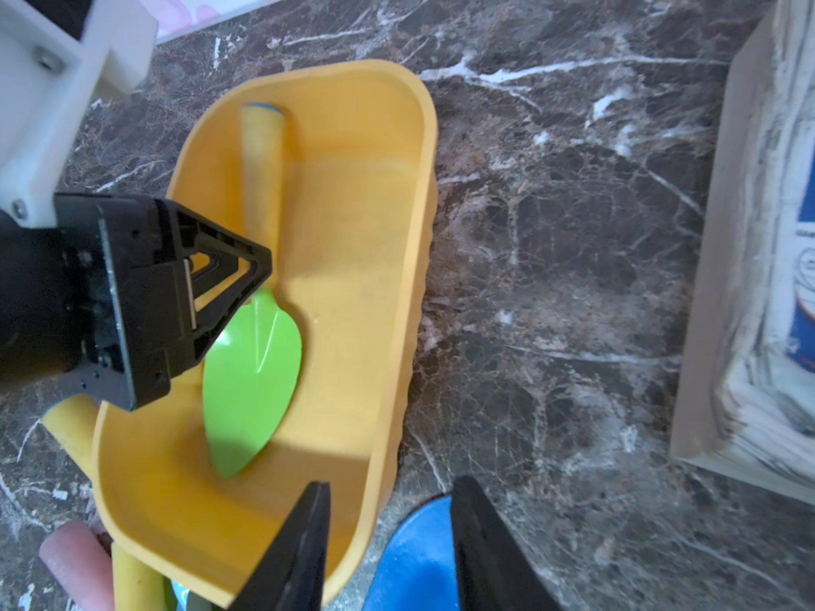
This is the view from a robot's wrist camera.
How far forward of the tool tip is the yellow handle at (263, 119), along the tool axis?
approximately 17.6 cm

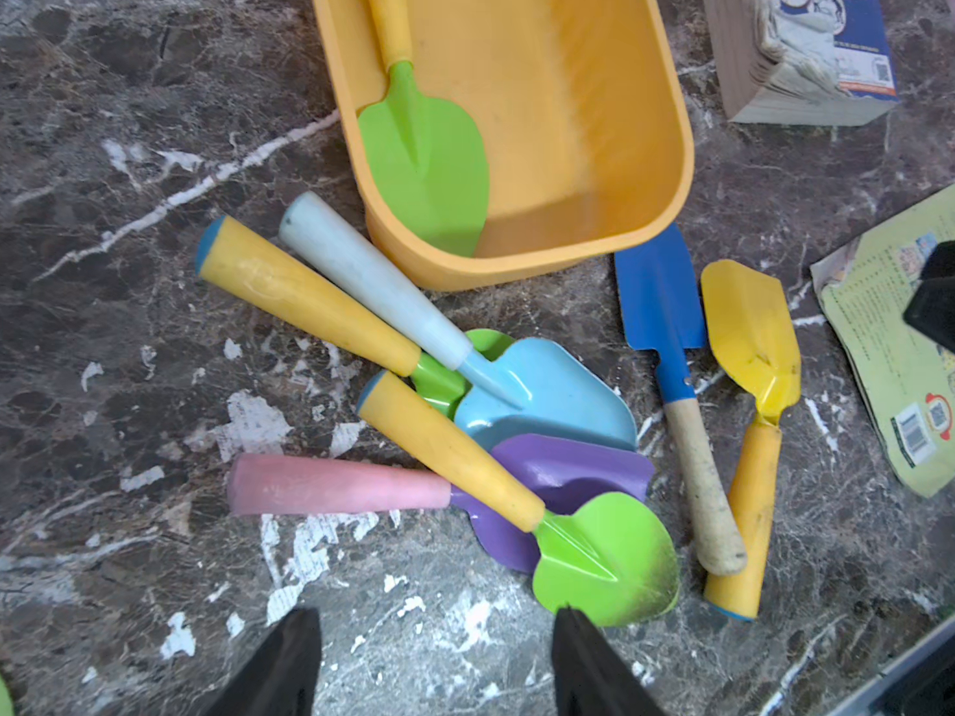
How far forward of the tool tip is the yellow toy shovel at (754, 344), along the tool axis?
approximately 17.7 cm

